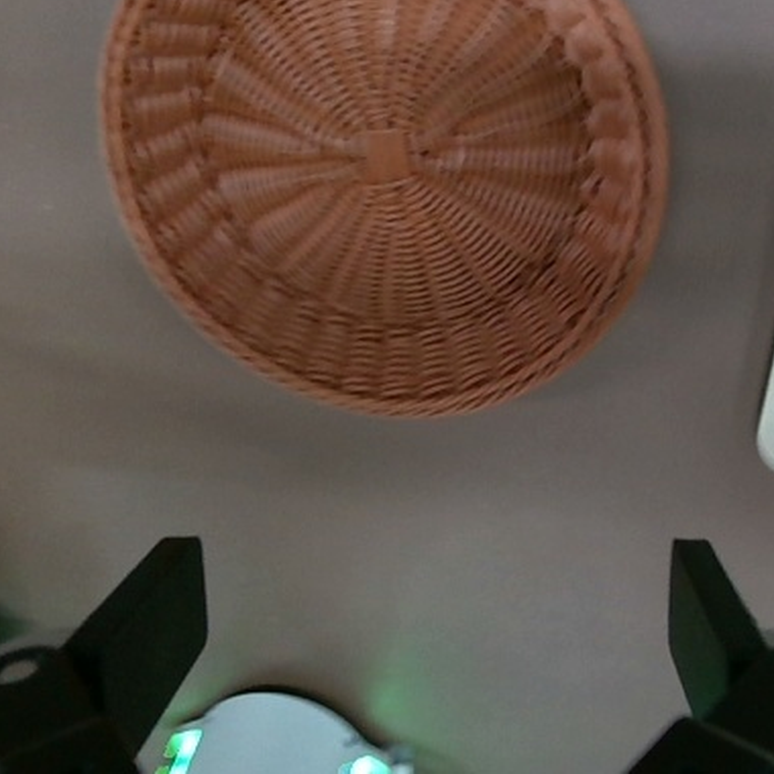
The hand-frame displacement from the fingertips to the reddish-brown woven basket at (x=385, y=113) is 0.050 metres left, 0.106 metres up and 0.291 metres forward.
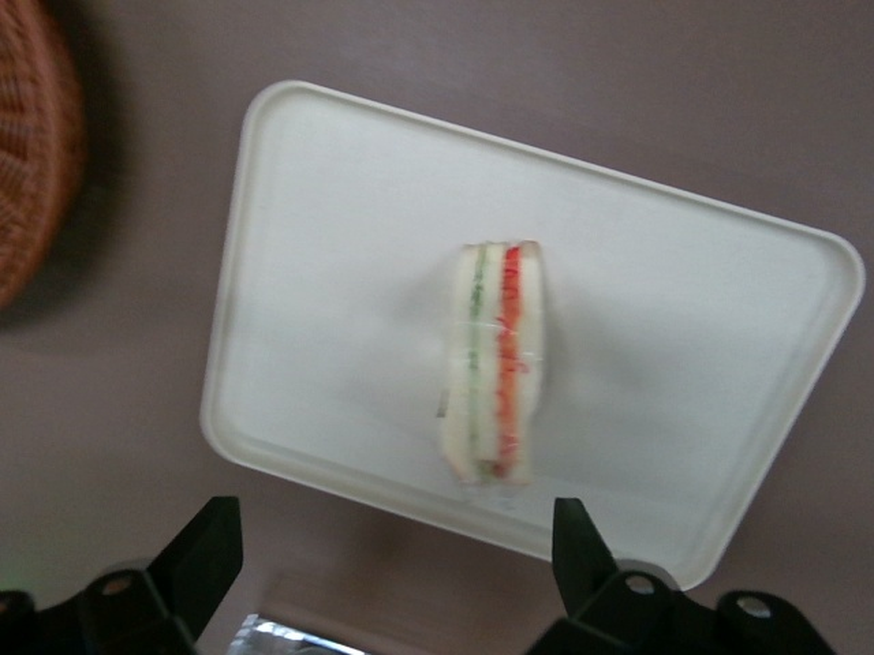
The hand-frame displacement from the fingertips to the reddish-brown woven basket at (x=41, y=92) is 0.200 metres left, 0.160 metres up and 0.147 metres forward.
